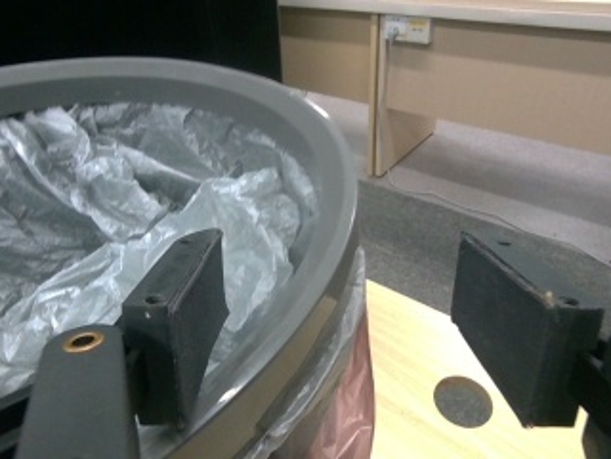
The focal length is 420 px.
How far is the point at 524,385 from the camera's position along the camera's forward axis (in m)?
0.08

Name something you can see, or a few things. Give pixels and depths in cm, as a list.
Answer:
- bag (39, 238): 23.7 cm

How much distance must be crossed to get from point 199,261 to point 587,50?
1465 mm

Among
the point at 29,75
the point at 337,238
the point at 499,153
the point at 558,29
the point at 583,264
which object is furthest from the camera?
the point at 499,153

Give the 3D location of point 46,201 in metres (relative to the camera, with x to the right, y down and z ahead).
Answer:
(-0.148, -0.016, 0.235)

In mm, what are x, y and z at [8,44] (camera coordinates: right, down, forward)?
(-706, -439, 973)

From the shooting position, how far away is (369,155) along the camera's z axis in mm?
1878

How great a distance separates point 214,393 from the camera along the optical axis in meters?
0.08

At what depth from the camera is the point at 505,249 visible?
0.09 m

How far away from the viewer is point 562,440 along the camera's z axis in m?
0.34

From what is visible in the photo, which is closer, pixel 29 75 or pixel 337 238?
pixel 337 238

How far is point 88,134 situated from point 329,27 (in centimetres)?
162.1

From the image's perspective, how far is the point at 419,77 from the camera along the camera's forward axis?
60.77 inches

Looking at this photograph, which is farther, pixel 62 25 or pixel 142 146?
pixel 62 25

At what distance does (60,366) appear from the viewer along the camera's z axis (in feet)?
0.20

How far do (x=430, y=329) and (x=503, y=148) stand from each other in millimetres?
1864

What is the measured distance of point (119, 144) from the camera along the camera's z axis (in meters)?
0.25

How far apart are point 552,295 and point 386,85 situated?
1.71 m
